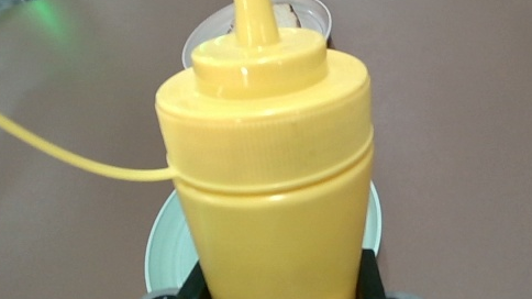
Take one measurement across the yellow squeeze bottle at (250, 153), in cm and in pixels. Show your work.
Real span: about 4.9 cm
Edge pixels: (167, 153), (372, 153)
Apparent span = 372 - 167 = 205 px
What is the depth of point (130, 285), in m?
0.364
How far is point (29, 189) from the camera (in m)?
0.472
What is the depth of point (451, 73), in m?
0.460
